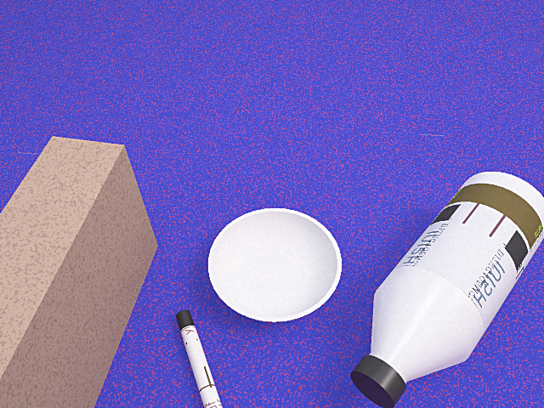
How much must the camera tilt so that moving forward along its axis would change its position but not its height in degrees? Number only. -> 51
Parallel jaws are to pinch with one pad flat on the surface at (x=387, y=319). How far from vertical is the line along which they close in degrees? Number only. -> 51
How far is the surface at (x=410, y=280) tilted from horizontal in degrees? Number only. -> 29
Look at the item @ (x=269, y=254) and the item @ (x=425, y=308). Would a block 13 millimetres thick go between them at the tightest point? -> Yes
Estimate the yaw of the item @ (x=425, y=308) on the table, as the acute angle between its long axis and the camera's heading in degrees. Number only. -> 42
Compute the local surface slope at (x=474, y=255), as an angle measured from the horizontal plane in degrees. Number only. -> 9
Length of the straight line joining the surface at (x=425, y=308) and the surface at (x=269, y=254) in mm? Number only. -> 135
